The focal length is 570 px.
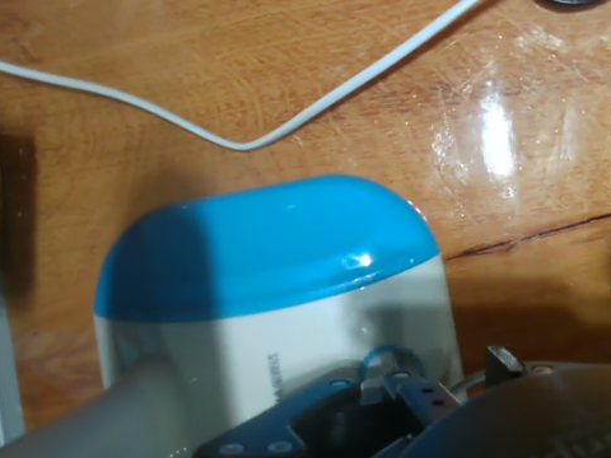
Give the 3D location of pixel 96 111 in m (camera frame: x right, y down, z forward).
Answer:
(-0.102, -0.058, 0.292)

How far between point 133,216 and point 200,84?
7.2 centimetres

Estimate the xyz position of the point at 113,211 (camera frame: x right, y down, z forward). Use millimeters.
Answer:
(-93, -8, 291)

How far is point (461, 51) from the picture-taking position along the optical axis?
0.826 feet

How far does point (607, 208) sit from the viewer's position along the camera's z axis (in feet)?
0.784

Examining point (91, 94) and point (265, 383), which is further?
point (91, 94)

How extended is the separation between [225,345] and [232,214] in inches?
2.19

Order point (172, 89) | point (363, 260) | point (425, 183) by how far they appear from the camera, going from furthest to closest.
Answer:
point (172, 89) > point (425, 183) > point (363, 260)

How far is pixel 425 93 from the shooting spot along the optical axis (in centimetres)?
25.6

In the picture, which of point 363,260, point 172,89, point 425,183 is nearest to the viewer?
point 363,260

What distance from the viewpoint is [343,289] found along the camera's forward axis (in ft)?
0.767

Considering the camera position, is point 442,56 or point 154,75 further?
point 154,75

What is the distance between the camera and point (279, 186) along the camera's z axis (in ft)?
0.829

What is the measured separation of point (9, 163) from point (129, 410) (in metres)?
0.156

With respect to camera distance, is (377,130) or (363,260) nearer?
(363,260)

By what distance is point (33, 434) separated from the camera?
183 mm

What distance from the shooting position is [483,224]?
25.1cm

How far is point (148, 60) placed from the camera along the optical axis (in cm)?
28.5

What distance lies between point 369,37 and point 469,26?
0.145ft

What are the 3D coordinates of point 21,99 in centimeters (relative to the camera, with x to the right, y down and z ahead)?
(-14.1, -6.4, 30.1)

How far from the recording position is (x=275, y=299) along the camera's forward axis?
0.782ft

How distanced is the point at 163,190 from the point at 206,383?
0.097 meters

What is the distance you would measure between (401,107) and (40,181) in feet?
0.600
